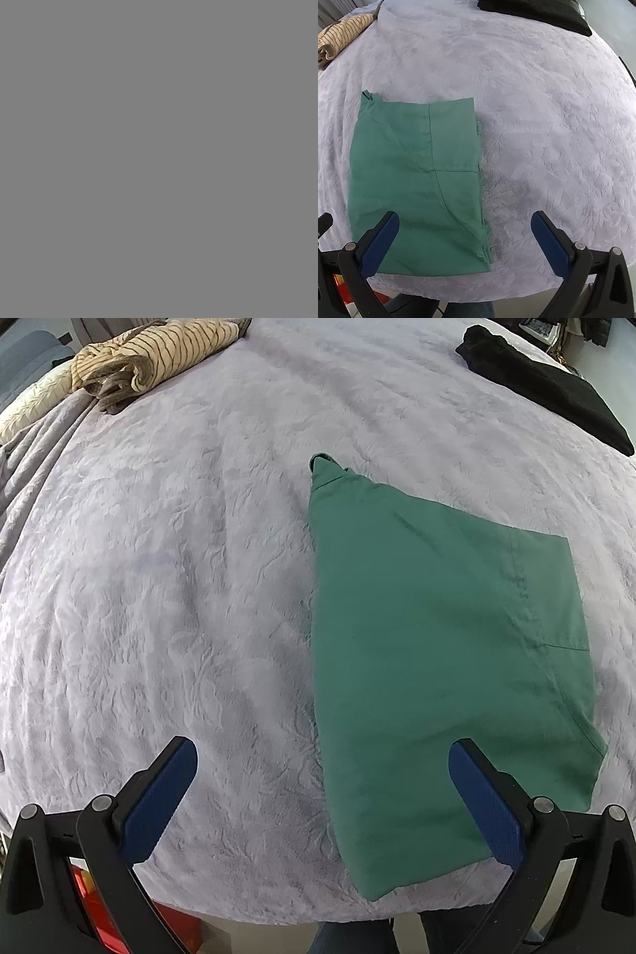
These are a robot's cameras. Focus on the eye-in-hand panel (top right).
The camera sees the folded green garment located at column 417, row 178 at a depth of 0.216 m.
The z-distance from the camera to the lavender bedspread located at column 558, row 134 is 0.257 m.
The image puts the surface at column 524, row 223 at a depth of 0.228 m.
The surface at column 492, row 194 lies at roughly 0.243 m from the camera.
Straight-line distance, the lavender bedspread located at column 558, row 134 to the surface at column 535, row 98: 0.080 m.
